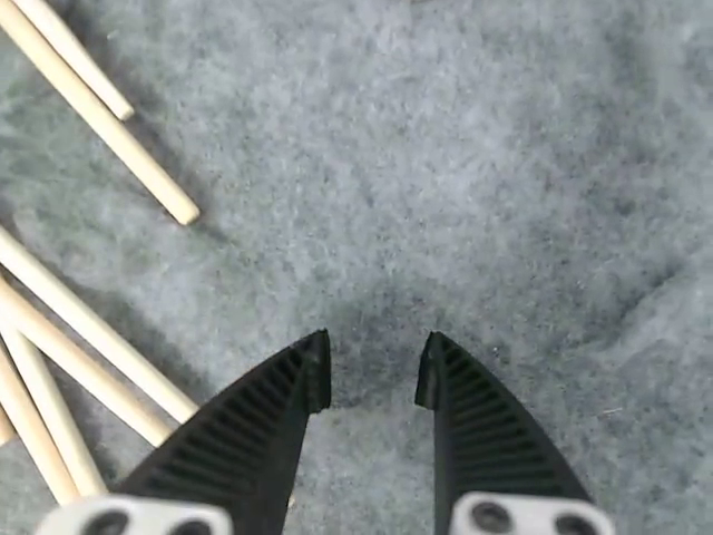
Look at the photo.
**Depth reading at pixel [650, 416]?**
14.1 cm

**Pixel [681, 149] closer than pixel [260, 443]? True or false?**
False

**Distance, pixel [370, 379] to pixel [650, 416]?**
7.9 cm

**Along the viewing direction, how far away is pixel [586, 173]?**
13.6 cm

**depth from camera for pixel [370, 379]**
13.5 cm

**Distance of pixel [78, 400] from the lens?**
12.9 cm

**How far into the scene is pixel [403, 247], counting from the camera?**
13.4 cm

